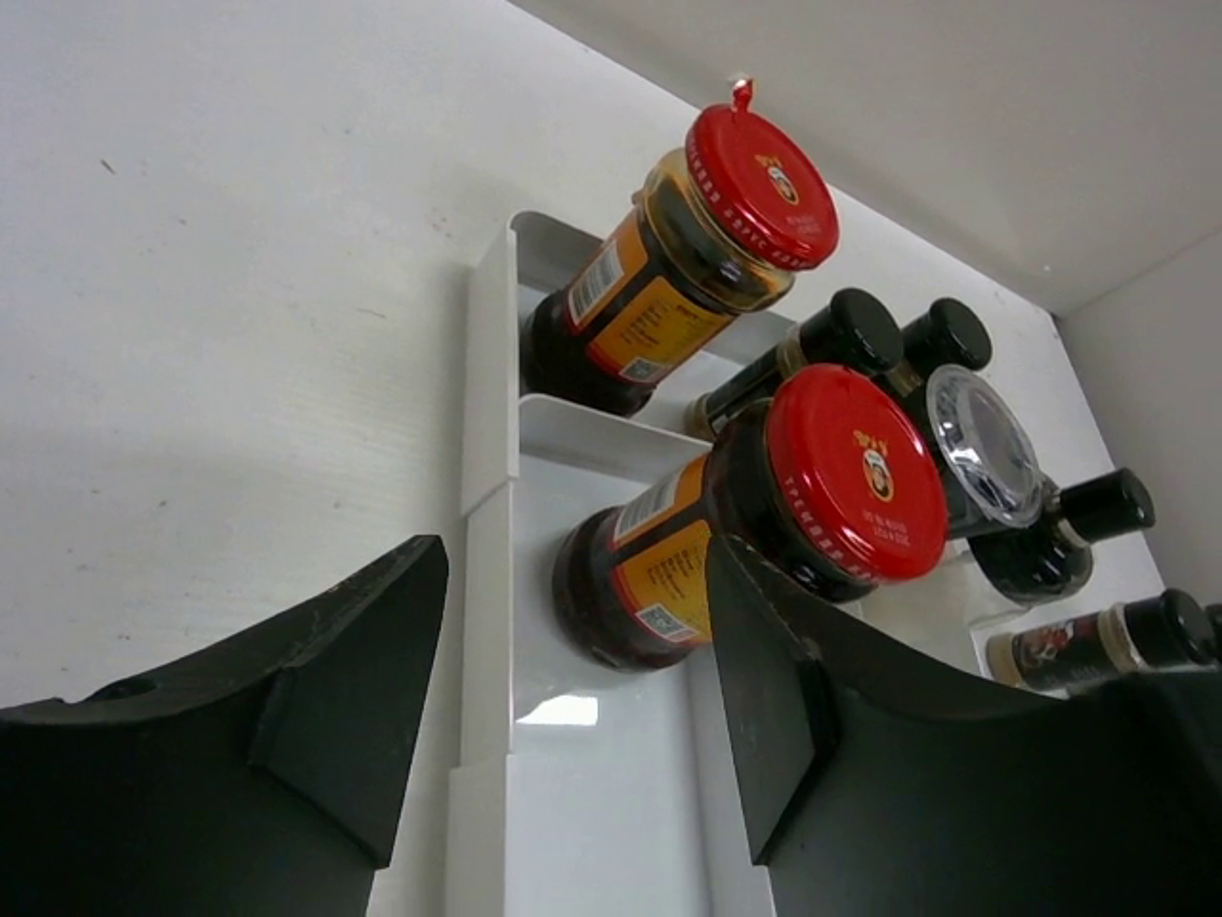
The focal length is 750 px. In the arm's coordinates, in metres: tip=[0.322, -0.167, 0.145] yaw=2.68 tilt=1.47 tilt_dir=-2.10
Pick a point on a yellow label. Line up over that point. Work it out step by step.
Yellow label: pixel (659, 329)
Going straight down, the gripper lands at: (362, 699)
Offset right in the picture ≈ 0.066 m
Offset up in the picture ≈ 0.130 m
Picture right, in the arm's axes = (cos(yaw), sin(yaw)) = (cos(2.68), sin(2.68)) = (-0.895, 0.445)
Picture up, in the arm's axes = (-sin(yaw), cos(yaw)) = (-0.445, -0.895)
Move = offset right × picture right + offset up × picture up = 0.066 × (-0.895, 0.445) + 0.130 × (-0.445, -0.895) = (-0.117, -0.087) m
Target = tip + move = (0.322, -0.167) + (-0.117, -0.087) = (0.205, -0.254) m
Distance to move = √((-0.117)² + (-0.087)²) = 0.146 m
Already lined up (within 0.02 m)? 0.146 ≥ 0.02, so no
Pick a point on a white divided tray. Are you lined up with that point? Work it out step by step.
White divided tray: pixel (592, 784)
Going straight down, the gripper lands at: (362, 699)
Offset right in the picture ≈ 0.088 m
Offset up in the picture ≈ -0.018 m
Picture right, in the arm's axes = (cos(yaw), sin(yaw)) = (cos(2.68), sin(2.68)) = (-0.895, 0.445)
Picture up, in the arm's axes = (-sin(yaw), cos(yaw)) = (-0.445, -0.895)
Move = offset right × picture right + offset up × picture up = 0.088 × (-0.895, 0.445) + (-0.018) × (-0.445, -0.895) = (-0.071, 0.055) m
Target = tip + move = (0.322, -0.167) + (-0.071, 0.055) = (0.251, -0.112) m
Distance to move = √((-0.071)² + 0.055²) = 0.090 m
Lined up (within 0.02 m)? 0.090 ≥ 0.02, so no
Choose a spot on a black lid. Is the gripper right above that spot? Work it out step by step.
Black lid: pixel (1169, 625)
Going straight down, the gripper lands at: (362, 699)
Offset right in the picture ≈ 0.370 m
Offset up in the picture ≈ 0.067 m
Picture right, in the arm's axes = (cos(yaw), sin(yaw)) = (cos(2.68), sin(2.68)) = (-0.895, 0.445)
Picture up, in the arm's axes = (-sin(yaw), cos(yaw)) = (-0.445, -0.895)
Move = offset right × picture right + offset up × picture up = 0.370 × (-0.895, 0.445) + 0.067 × (-0.445, -0.895) = (-0.361, 0.105) m
Target = tip + move = (0.322, -0.167) + (-0.361, 0.105) = (-0.039, -0.062) m
Distance to move = √((-0.361)² + 0.105²) = 0.376 m
Lined up (within 0.02 m)? 0.376 ≥ 0.02, so no
